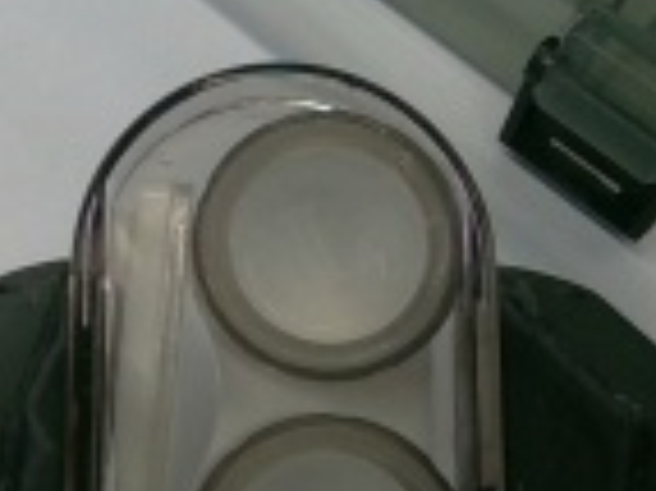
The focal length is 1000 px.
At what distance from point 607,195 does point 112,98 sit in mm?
81

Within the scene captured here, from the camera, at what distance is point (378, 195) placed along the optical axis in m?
0.085

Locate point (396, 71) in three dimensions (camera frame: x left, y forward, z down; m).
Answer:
(-0.011, 0.173, -0.029)

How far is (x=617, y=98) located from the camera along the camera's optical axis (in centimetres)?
14.0

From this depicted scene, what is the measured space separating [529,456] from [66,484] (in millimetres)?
38

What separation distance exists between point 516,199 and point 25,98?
83 millimetres

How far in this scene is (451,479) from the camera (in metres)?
0.084

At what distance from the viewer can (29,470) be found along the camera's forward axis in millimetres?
68

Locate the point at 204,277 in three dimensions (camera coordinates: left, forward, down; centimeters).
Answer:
(1.0, 8.2, 0.3)

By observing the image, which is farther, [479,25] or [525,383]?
[479,25]

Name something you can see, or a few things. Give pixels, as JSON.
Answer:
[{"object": "small clear oval case", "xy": [277, 396]}]

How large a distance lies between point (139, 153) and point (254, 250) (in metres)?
0.014

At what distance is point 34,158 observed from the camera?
0.163 m

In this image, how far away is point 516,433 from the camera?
0.085 meters

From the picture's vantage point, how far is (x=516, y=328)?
85 mm

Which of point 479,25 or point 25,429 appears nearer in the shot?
point 25,429

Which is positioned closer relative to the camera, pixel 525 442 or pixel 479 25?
pixel 525 442

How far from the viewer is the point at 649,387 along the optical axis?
75mm
